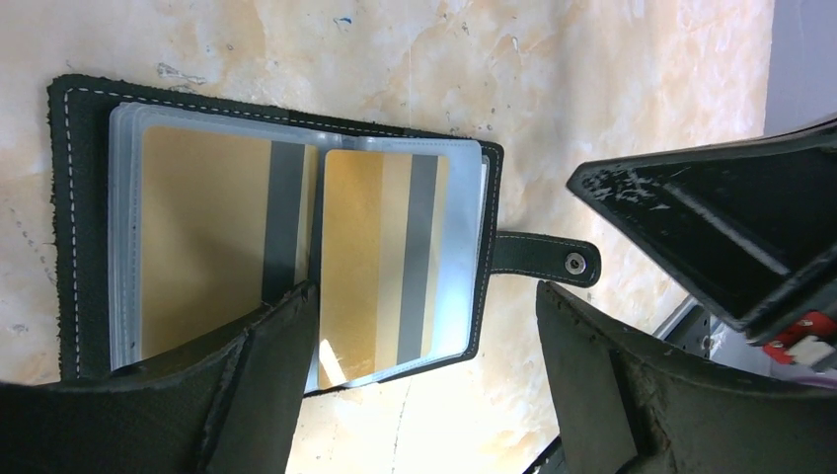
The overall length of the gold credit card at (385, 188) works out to 3 in.
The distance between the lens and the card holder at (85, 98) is 4 in.
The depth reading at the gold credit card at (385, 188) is 6 in.
